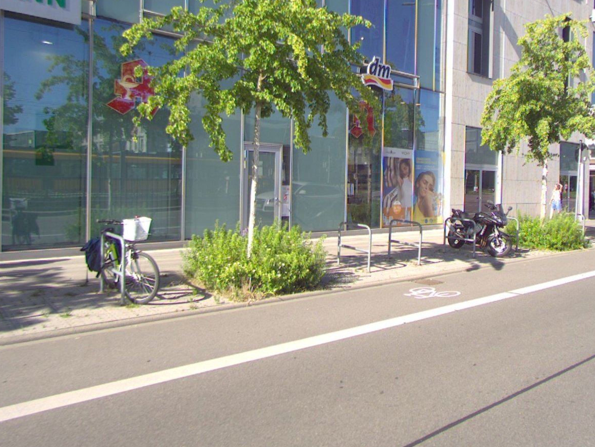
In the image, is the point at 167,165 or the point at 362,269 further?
the point at 167,165

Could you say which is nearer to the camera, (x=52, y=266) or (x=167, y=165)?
(x=52, y=266)

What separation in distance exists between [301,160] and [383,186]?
3.24 metres

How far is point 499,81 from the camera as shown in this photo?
15.3m

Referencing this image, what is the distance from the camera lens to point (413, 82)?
15867mm

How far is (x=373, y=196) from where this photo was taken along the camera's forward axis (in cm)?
2027

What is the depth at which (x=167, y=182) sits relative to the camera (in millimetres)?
11288

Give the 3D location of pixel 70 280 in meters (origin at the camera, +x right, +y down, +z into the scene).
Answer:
(-3.41, 0.82, 7.87)

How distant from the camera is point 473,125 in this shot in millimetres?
17767

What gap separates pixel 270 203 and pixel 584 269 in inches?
282

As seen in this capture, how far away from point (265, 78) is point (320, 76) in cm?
91

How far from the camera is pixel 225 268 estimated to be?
24.6 feet

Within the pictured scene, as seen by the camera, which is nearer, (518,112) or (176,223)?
(176,223)

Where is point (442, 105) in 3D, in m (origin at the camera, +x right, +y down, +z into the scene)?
(5.08, -3.95, 17.23)

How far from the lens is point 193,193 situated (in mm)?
11569

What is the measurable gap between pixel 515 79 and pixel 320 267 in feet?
27.9

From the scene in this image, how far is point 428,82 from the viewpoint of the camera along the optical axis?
53.7ft

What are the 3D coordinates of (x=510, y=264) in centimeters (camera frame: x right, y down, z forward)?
(454, 84, 1063)

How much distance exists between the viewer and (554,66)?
15002 millimetres

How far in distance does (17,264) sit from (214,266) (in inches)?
156

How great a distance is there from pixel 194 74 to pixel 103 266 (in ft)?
9.60

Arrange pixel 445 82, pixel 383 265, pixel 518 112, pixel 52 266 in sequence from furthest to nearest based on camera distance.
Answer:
pixel 445 82
pixel 518 112
pixel 383 265
pixel 52 266

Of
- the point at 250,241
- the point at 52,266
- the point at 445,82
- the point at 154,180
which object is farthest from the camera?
the point at 445,82
